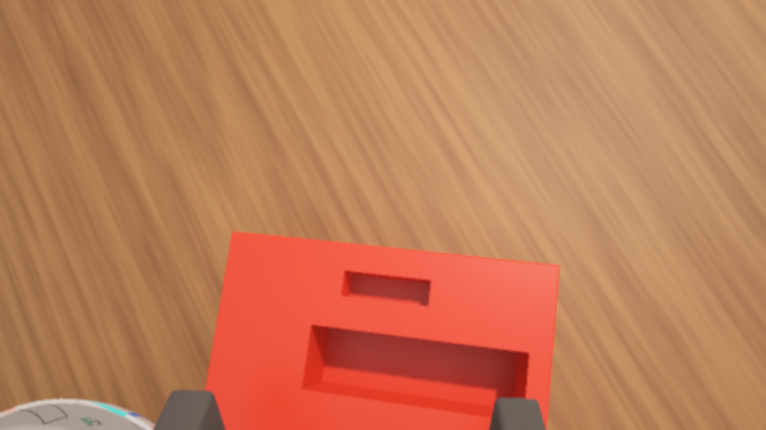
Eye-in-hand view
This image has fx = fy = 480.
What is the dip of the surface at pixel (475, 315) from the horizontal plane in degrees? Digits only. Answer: 0
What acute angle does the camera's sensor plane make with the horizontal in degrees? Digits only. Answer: 16
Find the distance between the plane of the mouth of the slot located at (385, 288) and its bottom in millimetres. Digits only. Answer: 11
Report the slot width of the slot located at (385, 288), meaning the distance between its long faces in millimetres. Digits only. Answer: 8
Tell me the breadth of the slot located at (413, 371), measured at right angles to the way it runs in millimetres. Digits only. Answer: 20
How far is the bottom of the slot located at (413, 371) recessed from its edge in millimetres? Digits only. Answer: 23
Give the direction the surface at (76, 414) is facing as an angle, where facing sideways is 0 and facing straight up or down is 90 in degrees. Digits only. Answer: 33
